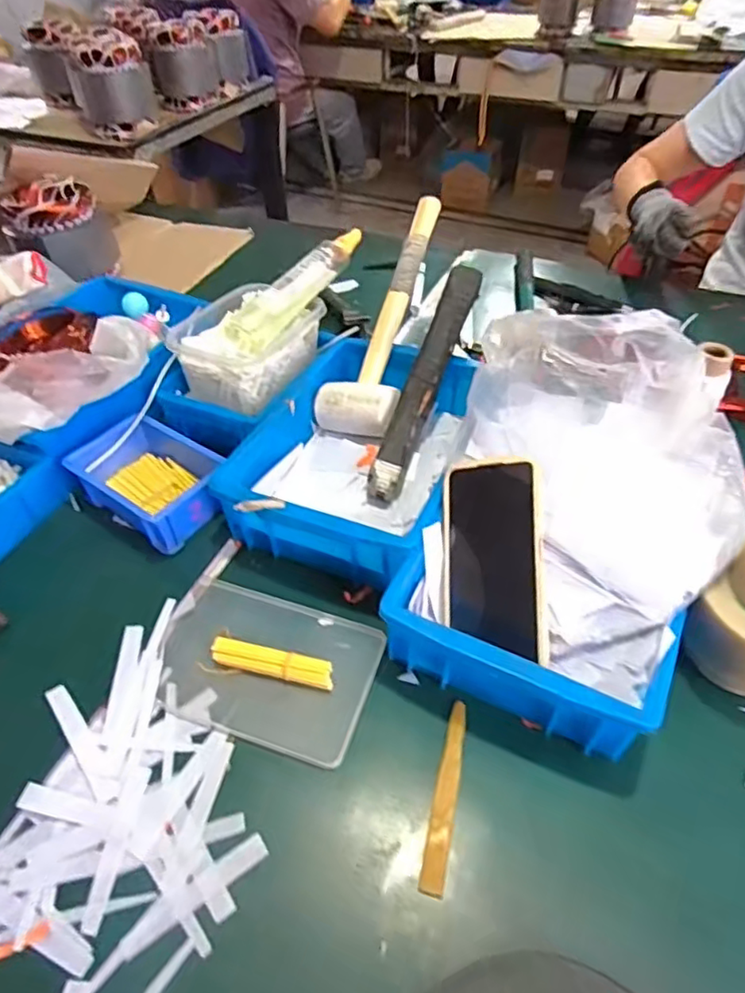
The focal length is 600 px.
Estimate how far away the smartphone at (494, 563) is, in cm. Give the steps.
Edge pixels: (486, 460), (496, 647)
Physical span across the line of sight ≈ 14.5 cm
Apparent span = √((496 - 486)² + (647 - 460)²) = 187 px
Distance = focal length × physical span / apparent span = 600 × 14.5 / 187 = 46.5 cm
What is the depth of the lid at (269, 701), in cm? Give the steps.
Edge pixels: (167, 635), (366, 701)
Physical span across the line of sight ≈ 17.2 cm
Apparent span = √((366 - 167)² + (701 - 635)²) = 210 px
Distance = focal length × physical span / apparent span = 600 × 17.2 / 210 = 49.1 cm
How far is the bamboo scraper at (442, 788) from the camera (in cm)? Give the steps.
Edge pixels: (462, 702), (429, 896)
Physical span across the line of sight ≈ 14.1 cm
Apparent span = √((462 - 429)² + (896 - 702)²) = 197 px
Distance = focal length × physical span / apparent span = 600 × 14.1 / 197 = 42.9 cm
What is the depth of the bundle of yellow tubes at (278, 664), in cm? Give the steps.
Edge pixels: (210, 648), (332, 677)
Physical span across the line of sight ≈ 10.1 cm
Apparent span = √((332 - 210)² + (677 - 648)²) = 125 px
Distance = focal length × physical span / apparent span = 600 × 10.1 / 125 = 48.5 cm
